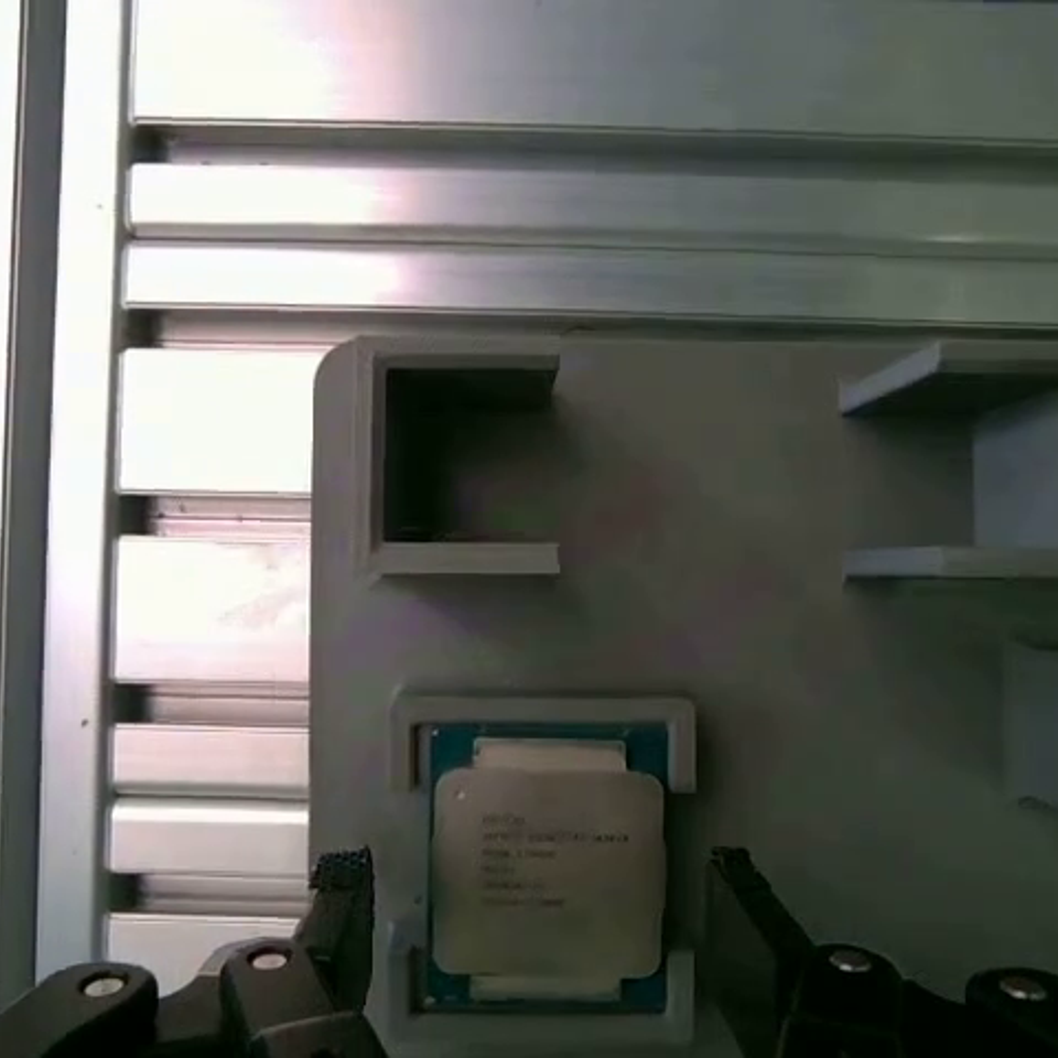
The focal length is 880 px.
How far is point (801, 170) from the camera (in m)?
0.188
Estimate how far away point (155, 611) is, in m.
0.186
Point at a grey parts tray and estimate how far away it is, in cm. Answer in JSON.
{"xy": [697, 479], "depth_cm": 17.8}
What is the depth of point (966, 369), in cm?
14.1
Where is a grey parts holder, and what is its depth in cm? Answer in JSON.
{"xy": [1050, 424], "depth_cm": 15.3}
